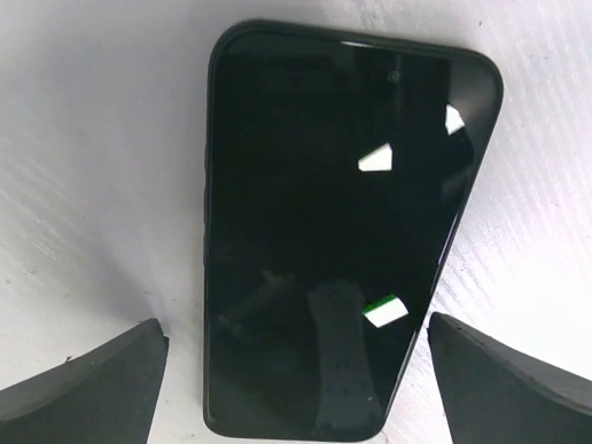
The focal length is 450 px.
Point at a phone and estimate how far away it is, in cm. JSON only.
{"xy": [349, 138], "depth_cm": 11.3}
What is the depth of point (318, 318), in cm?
14.7
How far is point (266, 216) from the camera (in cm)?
12.6
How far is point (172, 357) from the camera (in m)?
0.157
